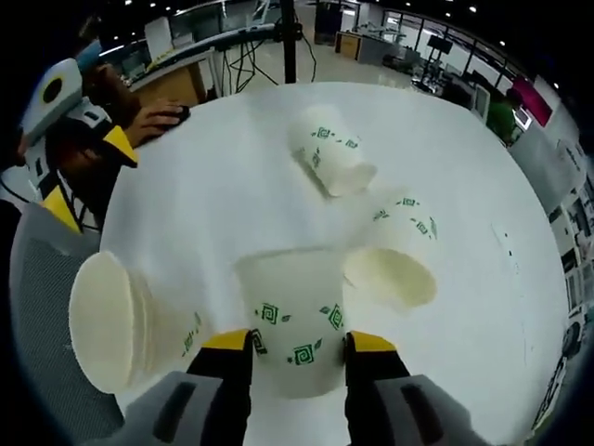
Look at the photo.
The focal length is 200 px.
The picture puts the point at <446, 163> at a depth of 24.6 centimeters.
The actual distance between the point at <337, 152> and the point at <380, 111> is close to 26.5 centimeters.
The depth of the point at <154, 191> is 20.4 centimeters.
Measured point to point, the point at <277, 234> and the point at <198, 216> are 9.0 centimeters apart.
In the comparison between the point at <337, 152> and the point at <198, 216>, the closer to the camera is the point at <337, 152>.
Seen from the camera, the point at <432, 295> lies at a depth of 10.6 centimeters.
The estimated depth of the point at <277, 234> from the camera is 17.8 centimeters.
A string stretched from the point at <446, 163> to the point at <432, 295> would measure 27.3 centimeters.
